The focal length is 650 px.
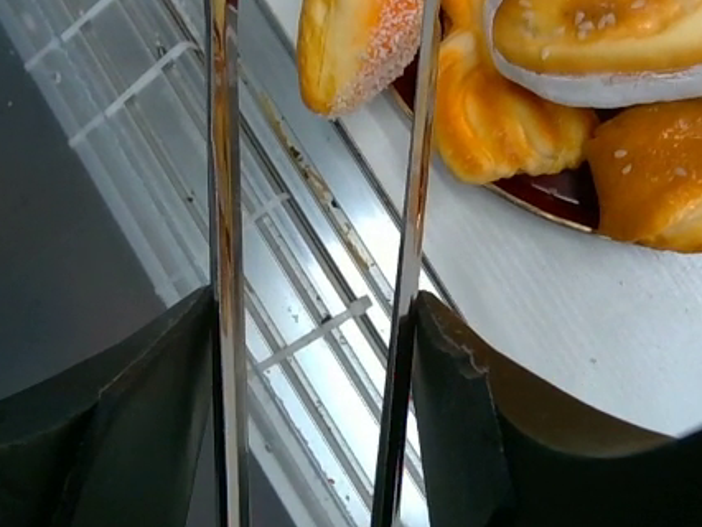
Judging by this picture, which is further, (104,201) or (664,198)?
(104,201)

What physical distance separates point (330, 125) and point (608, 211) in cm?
14.5

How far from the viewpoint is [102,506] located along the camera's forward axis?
0.079 metres

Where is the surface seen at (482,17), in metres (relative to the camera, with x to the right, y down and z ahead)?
(0.053, -0.099, 0.255)

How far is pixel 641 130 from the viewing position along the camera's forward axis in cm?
24.2

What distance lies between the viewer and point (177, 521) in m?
0.116

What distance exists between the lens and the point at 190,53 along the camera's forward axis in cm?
34.5

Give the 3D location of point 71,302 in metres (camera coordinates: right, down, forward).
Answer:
(-0.164, 0.023, 0.376)

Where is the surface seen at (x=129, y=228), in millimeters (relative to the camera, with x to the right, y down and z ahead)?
(-126, -20, 363)

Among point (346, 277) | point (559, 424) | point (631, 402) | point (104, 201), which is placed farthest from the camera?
point (104, 201)

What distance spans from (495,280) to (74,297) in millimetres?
240

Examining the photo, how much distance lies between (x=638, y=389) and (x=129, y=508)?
26.7 cm

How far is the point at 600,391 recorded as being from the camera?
0.304 metres

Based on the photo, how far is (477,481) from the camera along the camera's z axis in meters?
0.078

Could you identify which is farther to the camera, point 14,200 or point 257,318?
point 14,200

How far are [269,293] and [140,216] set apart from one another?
0.087 m

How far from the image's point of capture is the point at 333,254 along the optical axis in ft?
1.106

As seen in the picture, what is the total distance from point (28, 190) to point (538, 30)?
0.301m

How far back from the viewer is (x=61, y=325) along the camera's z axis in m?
0.380

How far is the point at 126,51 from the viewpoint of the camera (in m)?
0.353

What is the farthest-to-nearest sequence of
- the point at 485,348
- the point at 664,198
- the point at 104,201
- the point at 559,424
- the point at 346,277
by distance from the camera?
the point at 104,201 > the point at 346,277 > the point at 664,198 > the point at 485,348 > the point at 559,424

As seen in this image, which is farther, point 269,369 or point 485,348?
point 269,369

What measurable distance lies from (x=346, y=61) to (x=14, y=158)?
0.792 feet
